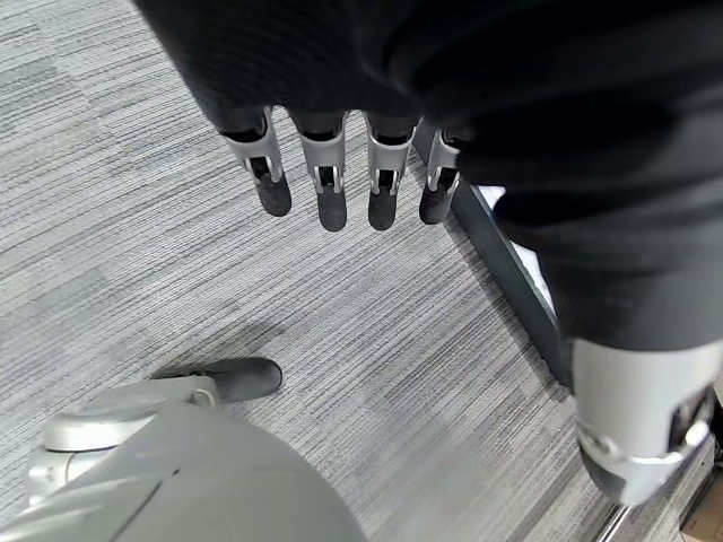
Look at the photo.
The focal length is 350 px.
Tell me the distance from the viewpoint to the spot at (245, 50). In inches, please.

2.5

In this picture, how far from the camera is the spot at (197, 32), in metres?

0.062

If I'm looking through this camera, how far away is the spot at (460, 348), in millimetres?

631

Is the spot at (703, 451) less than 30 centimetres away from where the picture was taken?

no

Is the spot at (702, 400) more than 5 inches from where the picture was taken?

no

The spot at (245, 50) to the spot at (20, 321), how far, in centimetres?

58.6

